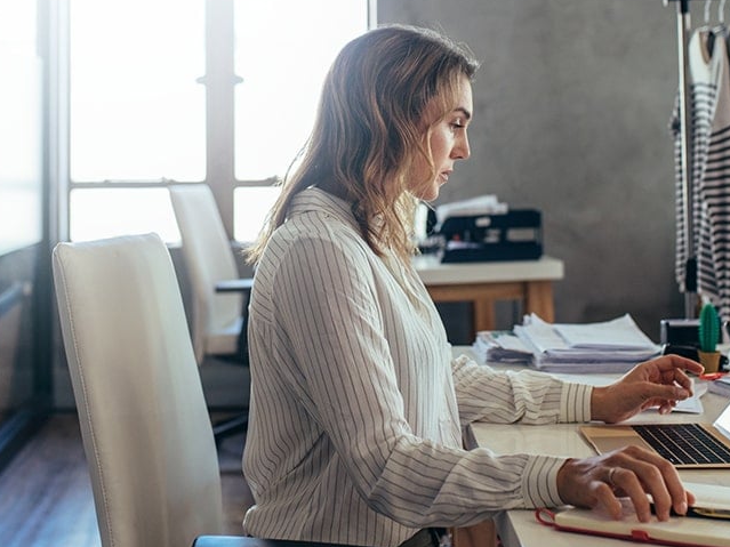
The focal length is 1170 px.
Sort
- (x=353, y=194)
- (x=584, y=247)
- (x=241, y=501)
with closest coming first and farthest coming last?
(x=353, y=194), (x=241, y=501), (x=584, y=247)

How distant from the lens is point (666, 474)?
1.09m

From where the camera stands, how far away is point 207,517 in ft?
4.51

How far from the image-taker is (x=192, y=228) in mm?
3875

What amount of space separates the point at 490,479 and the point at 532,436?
0.39 metres

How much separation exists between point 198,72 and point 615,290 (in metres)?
1.95

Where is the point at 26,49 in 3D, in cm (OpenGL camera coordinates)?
(-128, 85, -437)

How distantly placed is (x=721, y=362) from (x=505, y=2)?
299cm

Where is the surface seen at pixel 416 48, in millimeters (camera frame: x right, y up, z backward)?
(61, 269, -1409)

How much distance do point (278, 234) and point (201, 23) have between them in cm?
378

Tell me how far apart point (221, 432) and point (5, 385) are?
30.7 inches

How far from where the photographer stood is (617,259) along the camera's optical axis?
191 inches

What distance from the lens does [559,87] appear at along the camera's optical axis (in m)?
4.77

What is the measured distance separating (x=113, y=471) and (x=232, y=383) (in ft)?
12.4

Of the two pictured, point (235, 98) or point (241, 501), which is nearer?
point (241, 501)

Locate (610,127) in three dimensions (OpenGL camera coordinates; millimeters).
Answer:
(980, 586, -4792)

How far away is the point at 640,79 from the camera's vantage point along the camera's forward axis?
4773 mm

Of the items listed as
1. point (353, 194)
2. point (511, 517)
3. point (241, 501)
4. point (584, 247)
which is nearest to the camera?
point (511, 517)

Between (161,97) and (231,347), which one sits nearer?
(231,347)

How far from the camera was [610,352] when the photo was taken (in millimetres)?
1985

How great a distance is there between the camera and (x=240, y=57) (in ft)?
16.1

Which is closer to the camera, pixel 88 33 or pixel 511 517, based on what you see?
pixel 511 517

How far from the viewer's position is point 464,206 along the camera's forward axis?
12.8 feet
